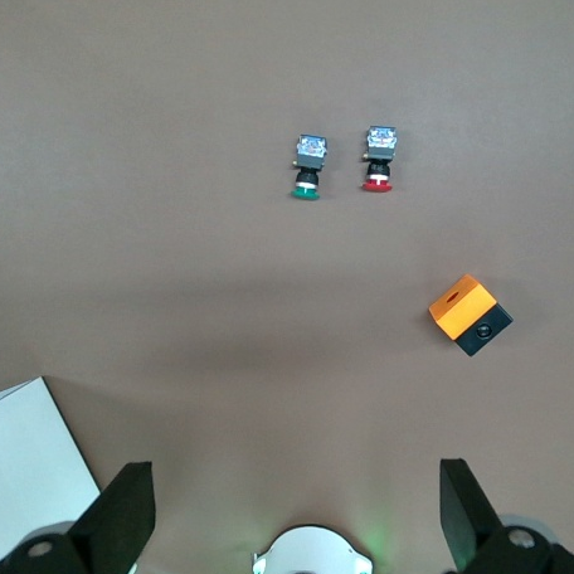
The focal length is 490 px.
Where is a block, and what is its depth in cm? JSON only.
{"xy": [470, 315], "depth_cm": 59.7}
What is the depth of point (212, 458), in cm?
75.0
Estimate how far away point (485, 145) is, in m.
0.630
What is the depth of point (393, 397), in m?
0.711
